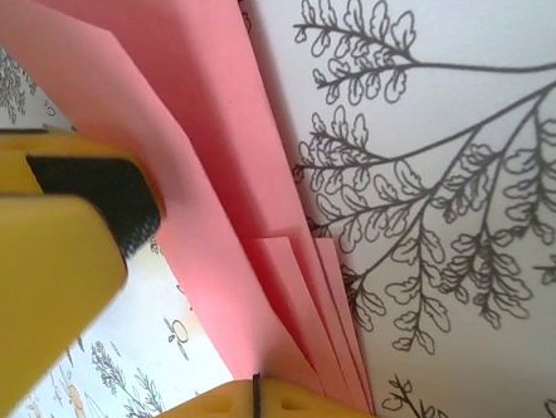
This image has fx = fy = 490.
[request] What's the camera depth reading for point (52, 336)?
[reply] Approximately 2.5 inches
[request] What's the camera depth reading for point (454, 411)?
[reply] Approximately 2.6 inches
[request] What's the camera depth reading for point (128, 101)?
[reply] Approximately 3.4 inches
[request] What's the camera depth reading for point (227, 350)?
[reply] Approximately 3.8 inches
[request] What's the camera depth reading for point (271, 416)?
[reply] Approximately 2.9 inches
